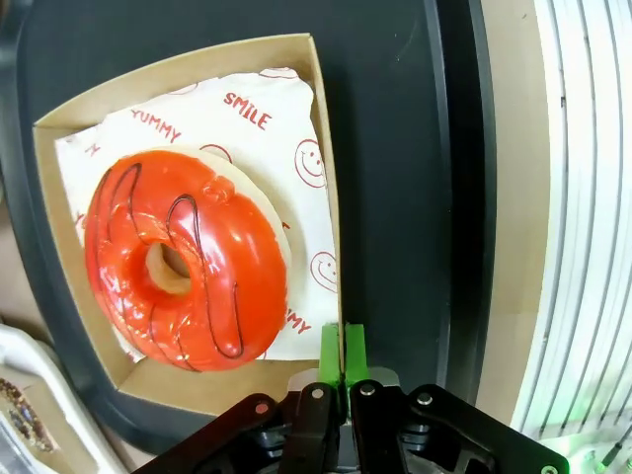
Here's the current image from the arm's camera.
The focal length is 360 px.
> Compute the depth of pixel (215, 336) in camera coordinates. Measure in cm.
about 12.3 cm
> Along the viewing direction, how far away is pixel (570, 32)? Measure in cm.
about 17.4 cm
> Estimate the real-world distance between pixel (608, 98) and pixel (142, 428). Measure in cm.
about 42.5 cm
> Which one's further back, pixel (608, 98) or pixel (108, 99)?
pixel (608, 98)
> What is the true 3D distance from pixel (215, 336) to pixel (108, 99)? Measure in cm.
about 11.0 cm
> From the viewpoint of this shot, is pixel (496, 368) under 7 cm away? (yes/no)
no
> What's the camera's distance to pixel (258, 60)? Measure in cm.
about 11.6 cm
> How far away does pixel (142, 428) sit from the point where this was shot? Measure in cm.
about 22.4 cm
